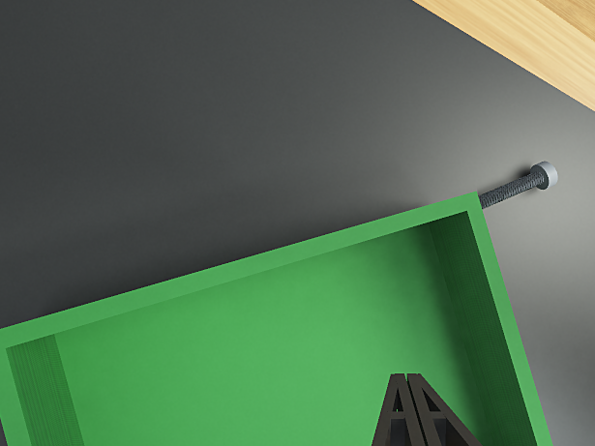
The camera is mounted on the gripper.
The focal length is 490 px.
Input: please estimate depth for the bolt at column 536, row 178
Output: Maybe 262 millimetres.
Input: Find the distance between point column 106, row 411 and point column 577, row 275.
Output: ~261 millimetres
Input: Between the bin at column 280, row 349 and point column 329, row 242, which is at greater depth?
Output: The bin at column 280, row 349 is the more distant one.
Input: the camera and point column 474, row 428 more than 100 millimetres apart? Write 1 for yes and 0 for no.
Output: 1
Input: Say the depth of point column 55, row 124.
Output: Looks like 245 millimetres.
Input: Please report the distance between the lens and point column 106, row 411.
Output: It's 234 millimetres away.
